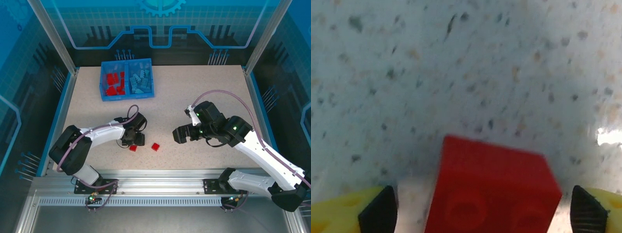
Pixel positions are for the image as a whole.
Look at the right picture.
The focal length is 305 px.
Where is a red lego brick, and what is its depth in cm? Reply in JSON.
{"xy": [491, 178], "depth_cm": 7.4}
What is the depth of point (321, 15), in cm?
7.8
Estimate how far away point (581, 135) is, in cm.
9.2
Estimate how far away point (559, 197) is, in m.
0.076
